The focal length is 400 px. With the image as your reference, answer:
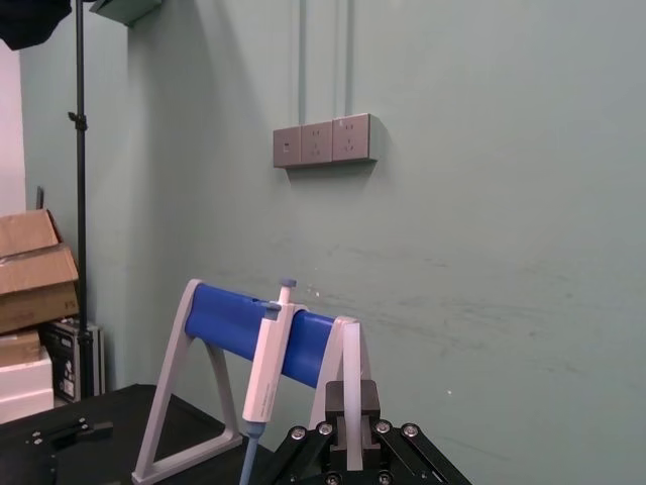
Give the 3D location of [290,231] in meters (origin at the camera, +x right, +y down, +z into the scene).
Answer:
(-0.087, -0.040, 0.940)

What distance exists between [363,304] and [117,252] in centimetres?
110.6

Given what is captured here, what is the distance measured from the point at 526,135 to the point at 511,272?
218 mm

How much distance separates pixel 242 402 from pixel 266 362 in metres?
0.737

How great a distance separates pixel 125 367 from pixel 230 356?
0.669 m

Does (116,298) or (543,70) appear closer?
(543,70)

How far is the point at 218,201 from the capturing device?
43.42 inches

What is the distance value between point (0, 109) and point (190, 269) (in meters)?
1.813

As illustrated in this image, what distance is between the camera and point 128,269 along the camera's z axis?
4.739 ft

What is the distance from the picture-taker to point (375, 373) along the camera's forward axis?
0.808 m

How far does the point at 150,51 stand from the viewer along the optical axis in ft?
4.261

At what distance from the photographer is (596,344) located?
57.7 cm

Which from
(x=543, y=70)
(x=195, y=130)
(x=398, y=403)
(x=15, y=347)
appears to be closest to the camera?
(x=543, y=70)

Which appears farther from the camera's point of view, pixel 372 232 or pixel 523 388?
pixel 372 232

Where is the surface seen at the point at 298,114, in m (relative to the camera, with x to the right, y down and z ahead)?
(-0.066, -0.308, 0.910)

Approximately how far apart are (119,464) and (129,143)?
3.775 feet

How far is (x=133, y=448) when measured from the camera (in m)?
0.610

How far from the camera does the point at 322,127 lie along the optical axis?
82.3 centimetres

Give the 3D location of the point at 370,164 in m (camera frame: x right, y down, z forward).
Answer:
(0.088, -0.170, 0.798)

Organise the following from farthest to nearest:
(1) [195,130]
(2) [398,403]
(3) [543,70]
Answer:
(1) [195,130] → (2) [398,403] → (3) [543,70]

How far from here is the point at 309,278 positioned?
0.907 metres

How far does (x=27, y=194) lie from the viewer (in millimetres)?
2180

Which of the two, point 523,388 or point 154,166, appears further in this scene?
point 154,166
